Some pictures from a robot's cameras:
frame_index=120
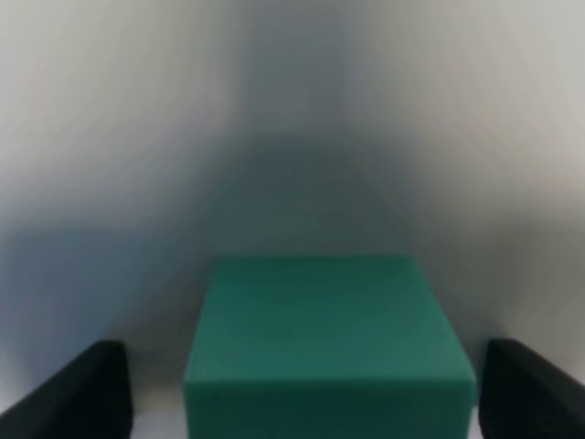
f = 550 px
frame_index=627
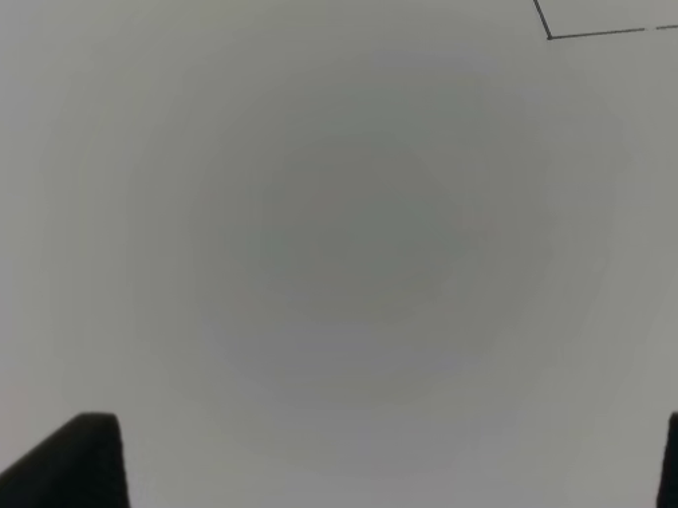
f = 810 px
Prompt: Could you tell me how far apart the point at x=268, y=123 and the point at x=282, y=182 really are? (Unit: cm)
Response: around 4.8 cm

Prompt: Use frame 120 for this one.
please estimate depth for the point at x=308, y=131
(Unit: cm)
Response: around 12.4 cm

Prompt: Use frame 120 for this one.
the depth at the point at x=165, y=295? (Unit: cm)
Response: around 13.7 cm

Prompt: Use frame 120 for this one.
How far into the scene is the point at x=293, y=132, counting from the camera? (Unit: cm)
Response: around 12.4 cm

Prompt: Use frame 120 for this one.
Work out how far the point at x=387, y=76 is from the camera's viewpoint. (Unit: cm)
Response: around 12.0 cm

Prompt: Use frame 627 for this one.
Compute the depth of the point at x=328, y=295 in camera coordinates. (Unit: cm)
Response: around 41.1 cm

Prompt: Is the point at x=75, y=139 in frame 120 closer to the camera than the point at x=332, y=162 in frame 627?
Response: yes

